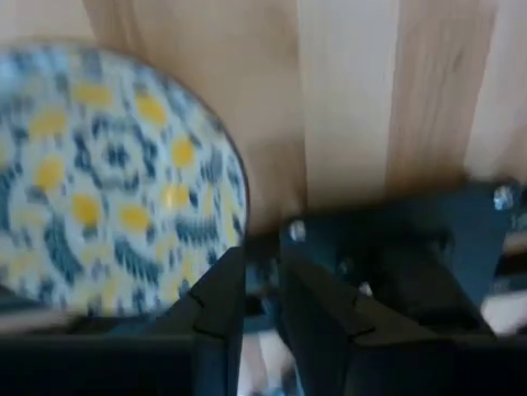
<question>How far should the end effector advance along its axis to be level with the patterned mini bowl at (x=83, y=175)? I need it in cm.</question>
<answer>6.9 cm</answer>
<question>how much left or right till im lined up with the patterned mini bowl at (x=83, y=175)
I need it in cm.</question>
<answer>left 8.0 cm</answer>
